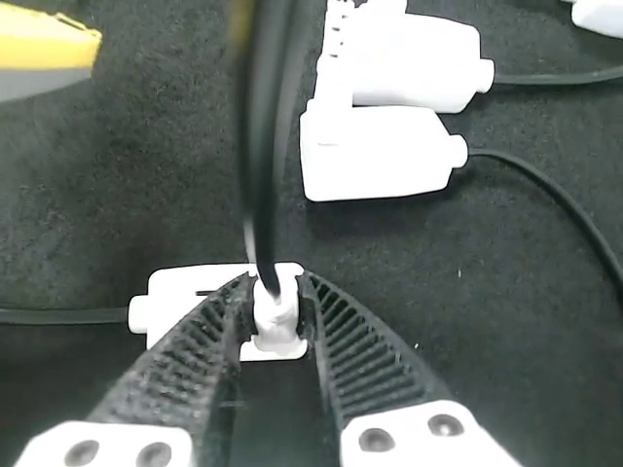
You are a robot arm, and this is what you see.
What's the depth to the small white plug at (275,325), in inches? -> The small white plug at (275,325) appears at a camera distance of 4.8 in.
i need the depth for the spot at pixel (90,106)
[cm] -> The estimated depth of the spot at pixel (90,106) from the camera is 16.4 cm.
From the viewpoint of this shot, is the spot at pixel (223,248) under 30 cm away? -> yes
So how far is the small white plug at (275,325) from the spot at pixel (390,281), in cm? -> The actual distance between the small white plug at (275,325) and the spot at pixel (390,281) is close to 5.2 cm.
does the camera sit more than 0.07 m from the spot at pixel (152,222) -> yes
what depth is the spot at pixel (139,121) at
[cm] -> From the viewpoint of this photo, the spot at pixel (139,121) is 16.3 cm away.
